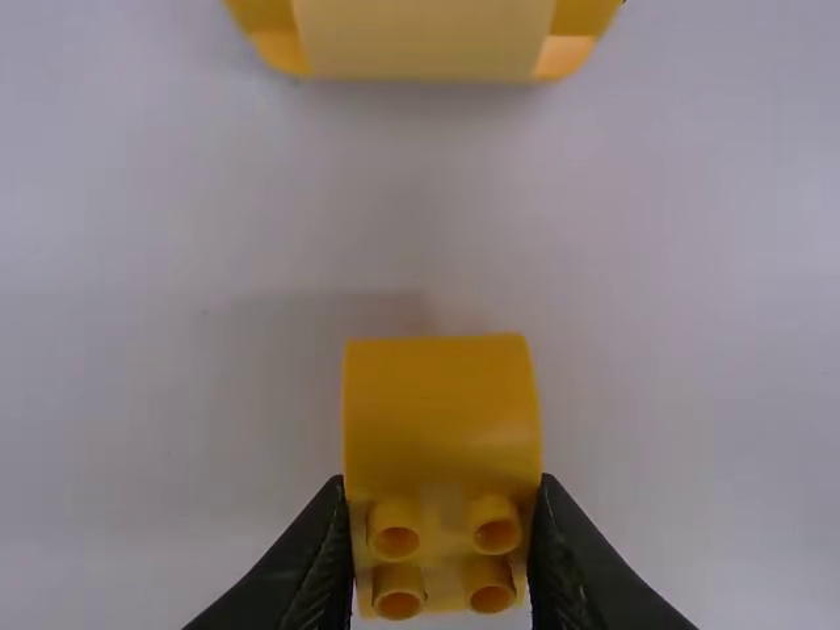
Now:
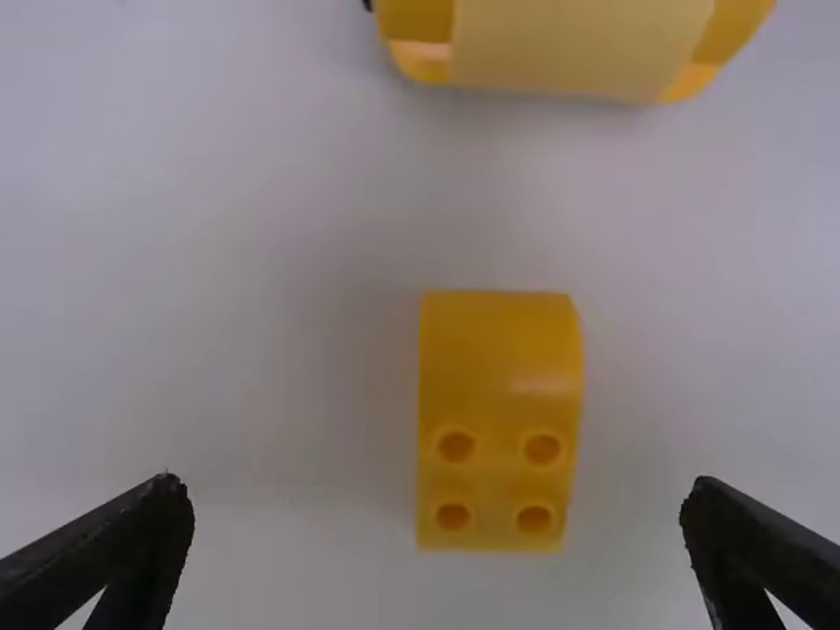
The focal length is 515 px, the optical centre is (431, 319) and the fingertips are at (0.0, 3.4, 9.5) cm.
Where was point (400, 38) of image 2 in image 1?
[260, 30]
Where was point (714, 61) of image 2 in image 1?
[586, 32]
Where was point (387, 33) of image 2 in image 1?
[246, 26]
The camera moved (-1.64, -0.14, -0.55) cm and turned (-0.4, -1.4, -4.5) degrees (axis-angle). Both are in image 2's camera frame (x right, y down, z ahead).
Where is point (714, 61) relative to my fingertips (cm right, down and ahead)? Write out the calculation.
In image 1: (586, 32)
Lens distortion: small
Corrected for the turn = (586, 32) rotated by (0.4, 1.4, 4.5) degrees = (623, 39)
Parallax in x = 623 - 714 = -91 px
Pixels from centre = 623 - 431 = 192 px
Depth = (focal length * move right - pixels from centre * move ahead) / parallax = (515 * (-1.64) - 192 * (-0.55)) / (-91) = (-844.6 - (-105.6)) / (-91) = -739 / (-91) = 8.1 cm
Right of the camera = (x - centre x) * depth / focal length = (714 - 431) * 8.1 / 515 = 4.5 cm
Down from the camera = (y - centre y) * depth / focal length = (61 - 319) * 8.1 / 515 = -4.1 cm
From the fingertips = (right, down, depth) - fingertips = (4.5, -4.1, 8.1) - (0.0, 3.4, 9.5) = (4.5, -7.5, -1.4) cm
Between the fingers? no
